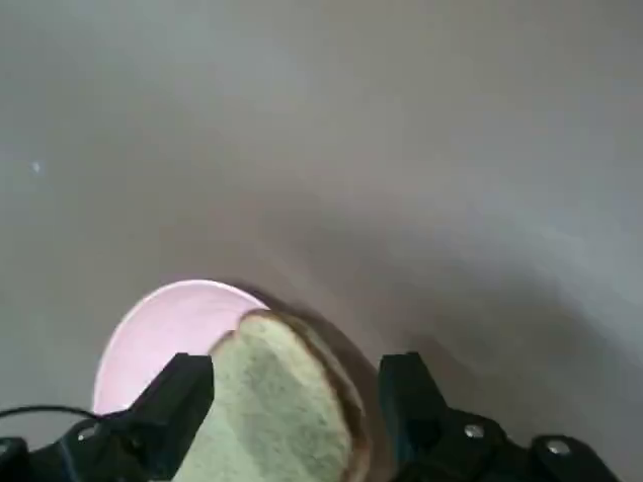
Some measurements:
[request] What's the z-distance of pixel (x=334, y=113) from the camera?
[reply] Depth: 0.254 m.
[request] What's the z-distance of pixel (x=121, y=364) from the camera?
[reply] 0.288 m.
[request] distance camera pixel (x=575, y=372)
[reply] It's about 0.185 m away.
